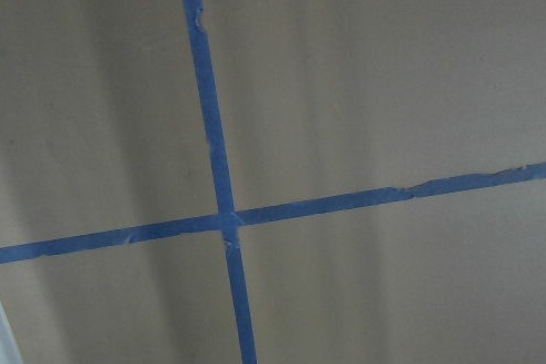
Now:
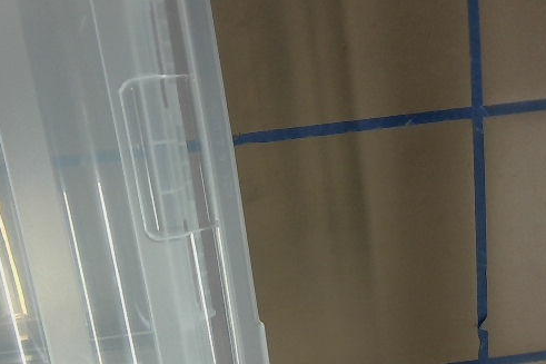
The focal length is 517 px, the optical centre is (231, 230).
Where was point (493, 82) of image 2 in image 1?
[246, 180]
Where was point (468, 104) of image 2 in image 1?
[214, 210]
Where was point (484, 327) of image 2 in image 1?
out of view
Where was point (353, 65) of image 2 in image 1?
[31, 166]
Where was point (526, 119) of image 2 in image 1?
[300, 227]
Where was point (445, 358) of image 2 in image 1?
out of view
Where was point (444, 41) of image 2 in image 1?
[165, 126]
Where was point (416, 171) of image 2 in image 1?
[150, 302]
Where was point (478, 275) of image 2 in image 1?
out of view
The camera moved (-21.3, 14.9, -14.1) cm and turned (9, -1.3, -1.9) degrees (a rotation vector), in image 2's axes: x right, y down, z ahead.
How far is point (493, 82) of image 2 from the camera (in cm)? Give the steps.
In image 1: (246, 180)
Lens distortion: small
With the camera's turn undone = (246, 180) rotated by (-9, 1.3, 1.9) degrees = (258, 262)
Shift in x = 258 - 493 = -235 px
Pixels from centre = 258 - 231 = 27 px
Depth = (focal length · move right - pixels from centre · move ahead) / shift = (517 · (-21.3) - 27 · (-14.1)) / (-235) = (-11012.1 - (-380.7)) / (-235) = -10631.4 / (-235) = 45.2 cm
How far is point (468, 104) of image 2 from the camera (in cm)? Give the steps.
In image 1: (214, 210)
Lens distortion: small
With the camera's turn undone = (214, 210) rotated by (-9, 1.3, 1.9) degrees = (225, 291)
Shift in x = 225 - 468 = -243 px
Pixels from centre = 225 - 231 = -6 px
Depth = (focal length · move right - pixels from centre · move ahead) / shift = (517 · (-21.3) - (-6) · (-14.1)) / (-243) = (-11012.1 - 84.6) / (-243) = -11096.7 / (-243) = 45.7 cm
